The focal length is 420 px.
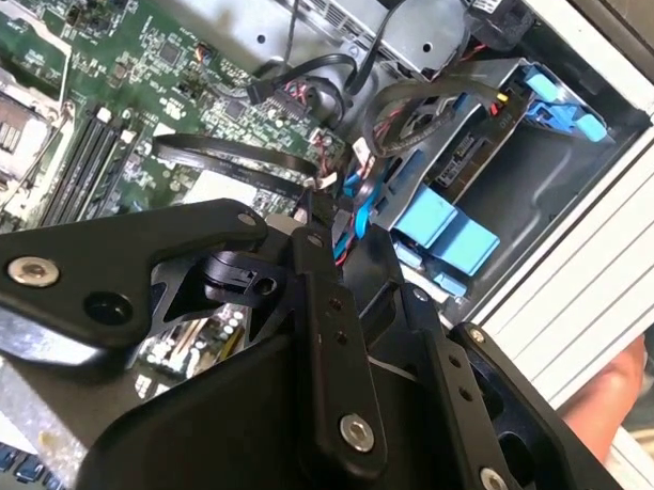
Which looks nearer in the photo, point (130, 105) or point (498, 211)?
point (498, 211)

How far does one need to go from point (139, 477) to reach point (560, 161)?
26.4 cm

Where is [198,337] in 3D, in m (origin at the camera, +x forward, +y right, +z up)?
(0.390, -0.119, -0.086)

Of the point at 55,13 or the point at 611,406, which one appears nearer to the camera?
the point at 55,13

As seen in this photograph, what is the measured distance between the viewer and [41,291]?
6.2cm

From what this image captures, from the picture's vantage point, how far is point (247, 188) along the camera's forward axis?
13.35 inches

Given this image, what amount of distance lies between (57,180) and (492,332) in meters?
0.422

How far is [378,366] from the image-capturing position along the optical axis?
0.090m

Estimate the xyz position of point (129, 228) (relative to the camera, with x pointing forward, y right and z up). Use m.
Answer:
(0.083, -0.039, 0.003)

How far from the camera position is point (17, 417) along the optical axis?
0.063 metres

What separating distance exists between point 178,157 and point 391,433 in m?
0.154

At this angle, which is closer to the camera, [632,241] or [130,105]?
[130,105]

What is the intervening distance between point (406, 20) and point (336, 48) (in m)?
0.099

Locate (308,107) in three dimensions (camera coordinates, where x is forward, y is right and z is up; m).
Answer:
(0.320, -0.014, 0.104)

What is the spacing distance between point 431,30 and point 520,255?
0.136 meters

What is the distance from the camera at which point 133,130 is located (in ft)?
1.054

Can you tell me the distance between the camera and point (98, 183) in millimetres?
327

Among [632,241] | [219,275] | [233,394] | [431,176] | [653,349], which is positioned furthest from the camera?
[653,349]

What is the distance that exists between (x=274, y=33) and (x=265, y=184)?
0.190 meters

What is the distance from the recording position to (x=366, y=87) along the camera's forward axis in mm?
333

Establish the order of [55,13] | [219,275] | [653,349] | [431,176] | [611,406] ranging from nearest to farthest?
1. [219,275]
2. [431,176]
3. [55,13]
4. [611,406]
5. [653,349]

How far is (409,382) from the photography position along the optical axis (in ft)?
0.290

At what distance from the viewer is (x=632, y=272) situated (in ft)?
1.367
